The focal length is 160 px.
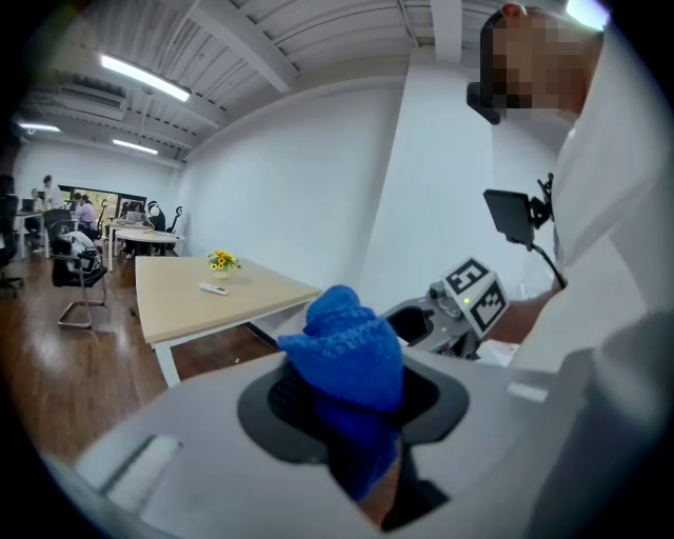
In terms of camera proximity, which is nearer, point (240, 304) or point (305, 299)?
point (240, 304)

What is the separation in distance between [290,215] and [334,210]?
0.42 m

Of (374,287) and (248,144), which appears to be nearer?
(374,287)

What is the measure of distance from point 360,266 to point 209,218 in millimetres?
2398

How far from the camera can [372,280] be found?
75.8cm

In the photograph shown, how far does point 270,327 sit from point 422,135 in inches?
70.17

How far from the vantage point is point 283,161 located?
1.28 metres

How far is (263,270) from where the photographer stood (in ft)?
4.21

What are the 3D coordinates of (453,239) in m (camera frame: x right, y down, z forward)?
(0.496, -0.119, 0.599)

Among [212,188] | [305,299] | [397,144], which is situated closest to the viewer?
[397,144]

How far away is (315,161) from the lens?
1142 mm

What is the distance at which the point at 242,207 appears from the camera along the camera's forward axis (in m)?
1.55

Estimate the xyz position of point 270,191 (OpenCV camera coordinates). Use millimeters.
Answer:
(-662, -725, 1359)

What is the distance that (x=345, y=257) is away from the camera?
42.42 inches

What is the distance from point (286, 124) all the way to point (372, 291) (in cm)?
179.5

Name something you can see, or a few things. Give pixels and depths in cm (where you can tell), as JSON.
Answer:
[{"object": "cloth", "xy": [344, 347]}, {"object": "remote", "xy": [215, 290], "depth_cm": 62.7}]

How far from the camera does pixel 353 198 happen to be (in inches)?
40.70

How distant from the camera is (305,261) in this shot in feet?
4.01
